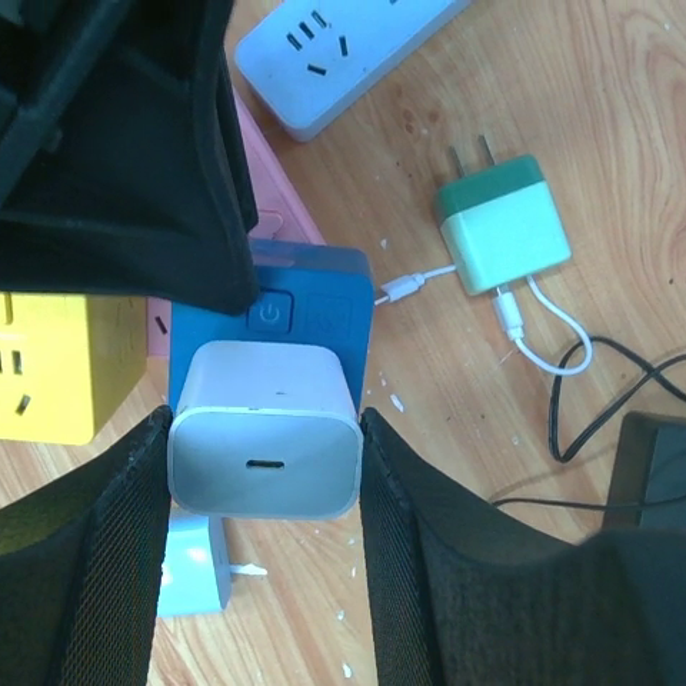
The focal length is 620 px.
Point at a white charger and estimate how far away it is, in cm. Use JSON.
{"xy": [266, 432], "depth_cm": 13.1}
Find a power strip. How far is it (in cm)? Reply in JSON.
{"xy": [322, 49], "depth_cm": 24.0}
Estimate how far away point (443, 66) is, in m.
0.26
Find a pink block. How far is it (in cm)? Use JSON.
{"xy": [287, 225], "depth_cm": 23.1}
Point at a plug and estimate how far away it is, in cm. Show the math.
Position in the image: (502, 227)
Endpoints: (442, 230), (548, 188)
Span in pixels = sqrt((548 - 442)^2 + (230 - 188)^2) = 114 px
Real span ≈ 4.3 cm
Depth = focal length * real span / span in pixels = 620 * 4.3 / 114 = 23.4 cm
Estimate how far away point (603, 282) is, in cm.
26.4
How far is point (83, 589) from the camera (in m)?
0.08
